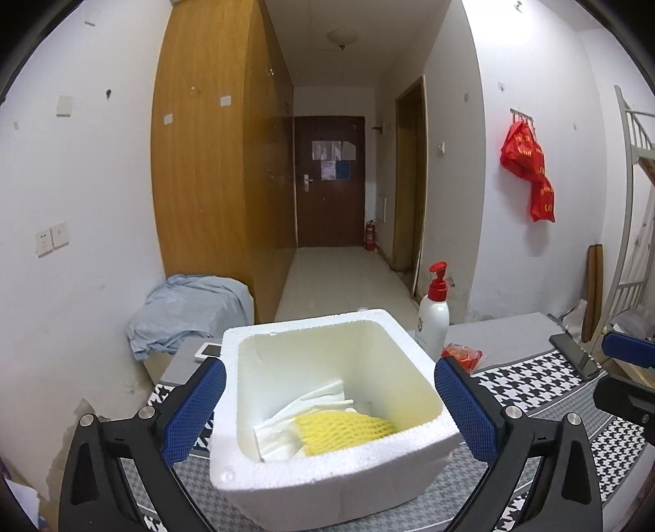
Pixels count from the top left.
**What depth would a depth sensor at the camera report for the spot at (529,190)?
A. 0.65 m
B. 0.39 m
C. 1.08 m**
C

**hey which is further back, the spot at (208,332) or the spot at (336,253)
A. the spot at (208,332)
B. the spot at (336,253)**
B

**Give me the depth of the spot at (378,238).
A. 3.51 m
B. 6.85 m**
A

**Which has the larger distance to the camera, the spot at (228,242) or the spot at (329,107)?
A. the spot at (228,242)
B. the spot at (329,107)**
B

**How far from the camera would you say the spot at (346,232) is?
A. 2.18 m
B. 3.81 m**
B

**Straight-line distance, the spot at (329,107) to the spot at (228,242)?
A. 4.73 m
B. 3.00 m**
B

